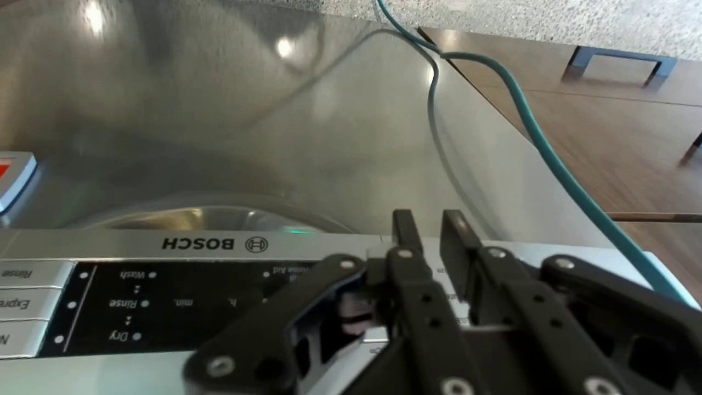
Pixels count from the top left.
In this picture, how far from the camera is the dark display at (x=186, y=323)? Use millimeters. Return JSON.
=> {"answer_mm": 177}
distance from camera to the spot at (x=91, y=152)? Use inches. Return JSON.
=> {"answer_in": 11.2}
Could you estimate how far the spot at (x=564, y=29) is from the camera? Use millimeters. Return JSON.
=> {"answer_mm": 922}
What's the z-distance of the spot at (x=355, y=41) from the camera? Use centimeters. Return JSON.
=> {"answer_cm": 64.4}
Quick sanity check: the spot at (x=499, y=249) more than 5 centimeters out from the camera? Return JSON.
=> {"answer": true}
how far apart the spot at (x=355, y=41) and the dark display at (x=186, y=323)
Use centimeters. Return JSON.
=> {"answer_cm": 56.4}
